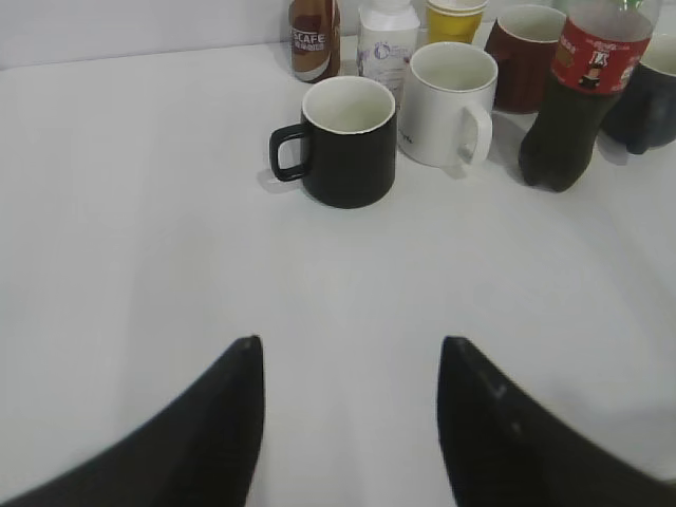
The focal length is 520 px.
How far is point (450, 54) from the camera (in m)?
0.509
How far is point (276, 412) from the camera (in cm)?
34.8
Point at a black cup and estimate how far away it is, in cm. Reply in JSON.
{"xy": [353, 176], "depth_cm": 45.4}
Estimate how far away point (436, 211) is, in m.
0.472
